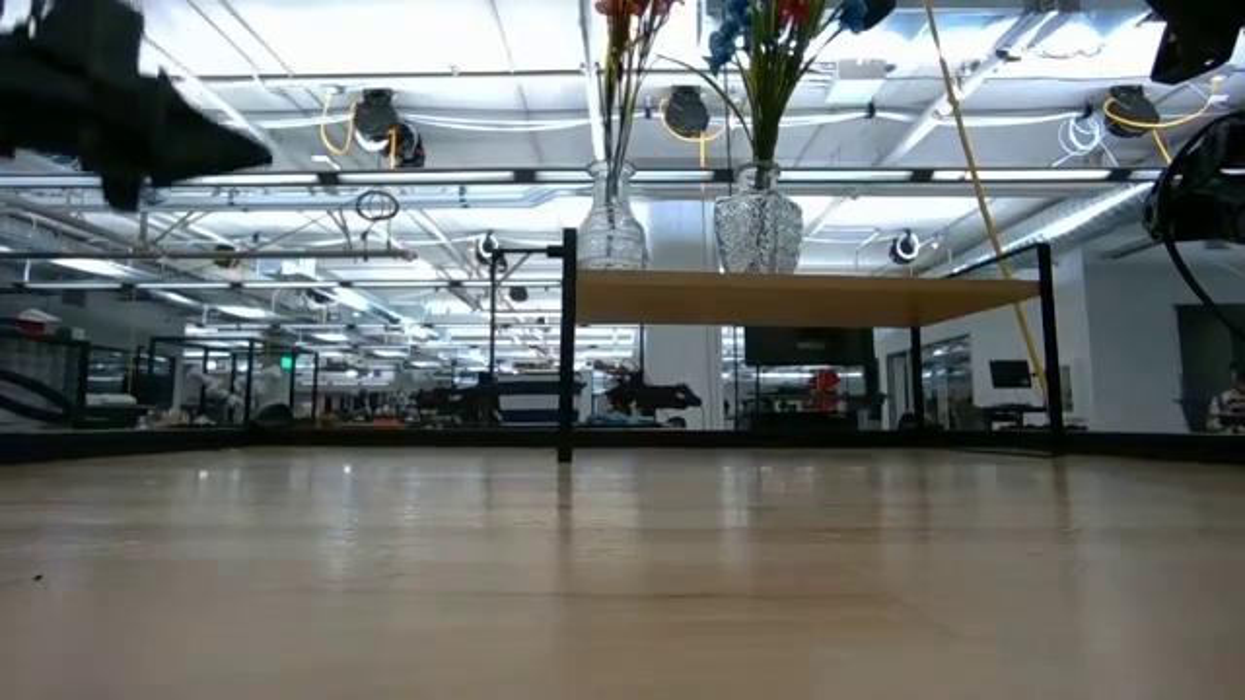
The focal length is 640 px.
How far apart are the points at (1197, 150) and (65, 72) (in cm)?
84.2
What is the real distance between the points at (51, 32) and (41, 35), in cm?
0.7
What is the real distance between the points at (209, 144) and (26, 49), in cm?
10.0
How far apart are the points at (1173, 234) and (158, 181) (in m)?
0.83
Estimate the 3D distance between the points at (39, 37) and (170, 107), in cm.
6.6
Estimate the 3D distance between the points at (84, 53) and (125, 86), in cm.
2.1
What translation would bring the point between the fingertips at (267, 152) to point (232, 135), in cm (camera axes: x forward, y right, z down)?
-2.3, -1.1, -0.5
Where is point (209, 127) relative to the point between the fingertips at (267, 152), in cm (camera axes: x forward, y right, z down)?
-3.3, -2.0, -0.6
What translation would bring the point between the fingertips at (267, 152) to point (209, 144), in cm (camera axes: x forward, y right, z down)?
-3.5, -1.9, 0.6
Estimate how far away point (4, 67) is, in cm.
35.3
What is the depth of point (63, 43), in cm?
37.0
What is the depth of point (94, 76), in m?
0.32
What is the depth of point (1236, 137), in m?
0.51
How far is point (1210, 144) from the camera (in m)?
0.53
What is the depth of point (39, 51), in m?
0.37
